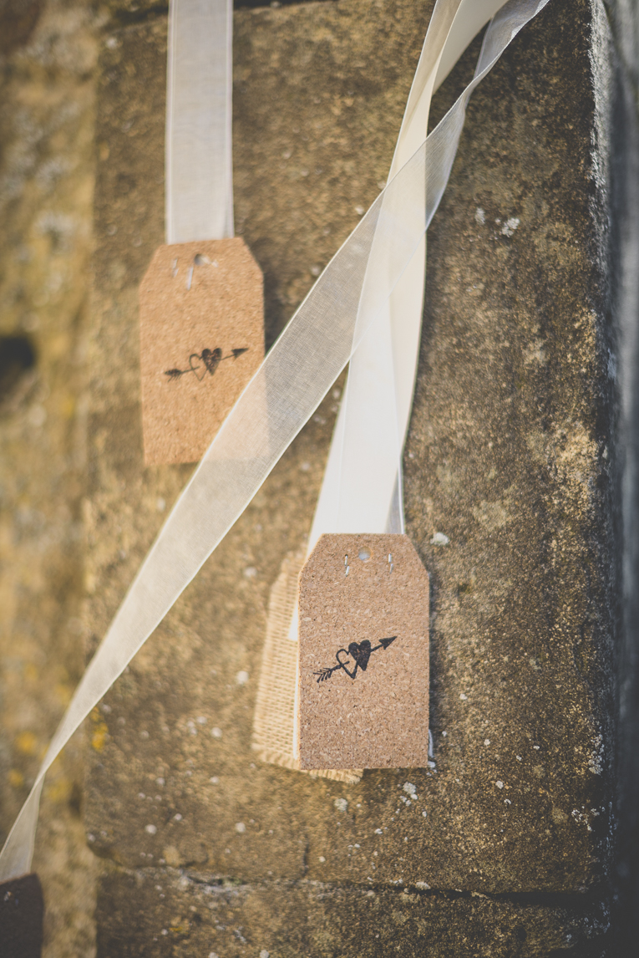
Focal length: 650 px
Can you estimate how wide the cork tag at (x=362, y=655) actually is? Reply in plain English.
=> For the cork tag at (x=362, y=655), the width is 3.9cm.
If you measured the cork tag at (x=362, y=655) with a tape, what would you get along its longest side? Reply in plain English.
=> Physically, the cork tag at (x=362, y=655) is about 7.0cm in length.
